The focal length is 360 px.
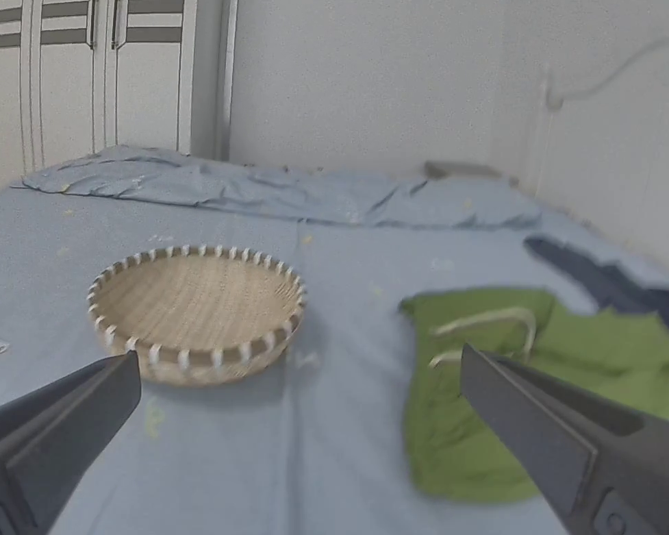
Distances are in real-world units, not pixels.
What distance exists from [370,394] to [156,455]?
0.241m

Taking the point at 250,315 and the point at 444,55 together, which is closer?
the point at 250,315

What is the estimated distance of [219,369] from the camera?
338mm

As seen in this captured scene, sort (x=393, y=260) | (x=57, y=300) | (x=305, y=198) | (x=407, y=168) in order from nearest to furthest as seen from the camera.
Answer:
(x=57, y=300) → (x=393, y=260) → (x=305, y=198) → (x=407, y=168)

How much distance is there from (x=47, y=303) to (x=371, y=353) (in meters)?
0.481

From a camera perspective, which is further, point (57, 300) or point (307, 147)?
point (307, 147)

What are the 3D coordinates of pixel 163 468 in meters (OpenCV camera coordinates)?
(-0.150, 0.193, 0.295)

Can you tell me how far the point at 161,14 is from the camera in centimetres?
104.4

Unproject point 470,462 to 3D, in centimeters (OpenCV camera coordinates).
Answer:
(13.3, 19.5, 33.0)

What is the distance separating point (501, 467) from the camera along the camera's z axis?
328 mm

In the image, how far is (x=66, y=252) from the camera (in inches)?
22.82

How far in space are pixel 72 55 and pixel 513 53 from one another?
2188mm

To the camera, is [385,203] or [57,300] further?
[385,203]

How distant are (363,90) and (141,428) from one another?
185.1 centimetres

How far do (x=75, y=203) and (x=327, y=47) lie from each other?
1.470m

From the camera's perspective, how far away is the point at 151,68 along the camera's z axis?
1.140 m

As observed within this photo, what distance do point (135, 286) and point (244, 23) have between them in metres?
1.657

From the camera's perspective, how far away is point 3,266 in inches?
19.35

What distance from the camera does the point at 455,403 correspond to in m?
0.381

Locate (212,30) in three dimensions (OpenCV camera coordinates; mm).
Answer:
(-564, -1083, 1344)

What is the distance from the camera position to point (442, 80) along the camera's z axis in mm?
1779

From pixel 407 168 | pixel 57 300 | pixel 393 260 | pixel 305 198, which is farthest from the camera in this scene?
pixel 407 168

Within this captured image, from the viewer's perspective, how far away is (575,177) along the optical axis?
1.235 m
